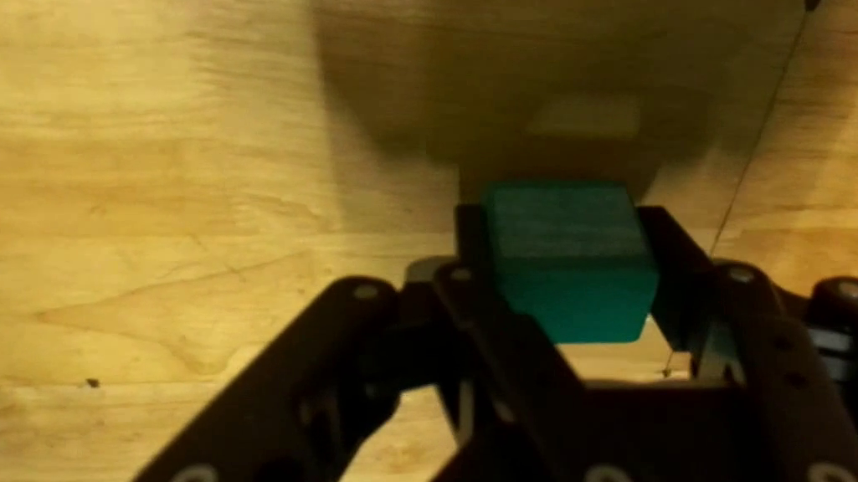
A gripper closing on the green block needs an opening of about 1.4 inches.
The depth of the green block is 5.2 inches.
